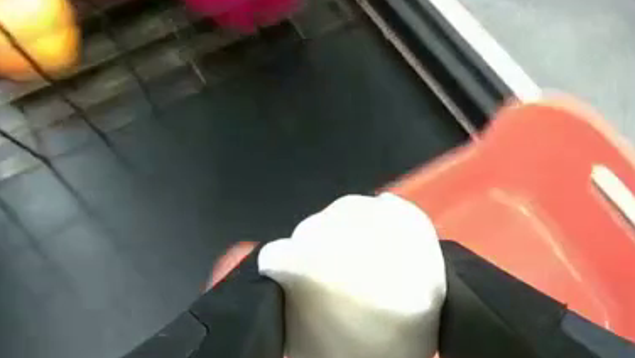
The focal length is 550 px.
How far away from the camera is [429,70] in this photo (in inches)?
10.56

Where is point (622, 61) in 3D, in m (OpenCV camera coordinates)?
(0.714, -0.275, 1.274)

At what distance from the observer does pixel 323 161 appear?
25.2 centimetres

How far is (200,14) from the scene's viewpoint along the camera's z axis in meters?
0.259

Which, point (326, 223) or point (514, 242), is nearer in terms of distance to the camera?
point (326, 223)

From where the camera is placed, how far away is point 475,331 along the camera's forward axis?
3.20 inches

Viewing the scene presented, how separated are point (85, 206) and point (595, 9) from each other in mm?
1416

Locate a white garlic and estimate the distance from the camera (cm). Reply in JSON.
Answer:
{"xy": [358, 287], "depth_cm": 8.8}

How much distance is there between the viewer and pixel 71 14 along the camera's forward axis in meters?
0.254

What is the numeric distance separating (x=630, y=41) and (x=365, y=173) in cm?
131.5

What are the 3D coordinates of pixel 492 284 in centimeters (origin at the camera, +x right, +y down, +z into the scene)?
(2.7, 1.6, 8.3)

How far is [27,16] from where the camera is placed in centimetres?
23.7

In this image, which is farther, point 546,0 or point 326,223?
point 546,0

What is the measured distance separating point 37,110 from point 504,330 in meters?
0.256

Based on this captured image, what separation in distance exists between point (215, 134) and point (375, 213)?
172mm

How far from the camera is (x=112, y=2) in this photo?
27.1 cm

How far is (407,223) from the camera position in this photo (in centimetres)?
9.8
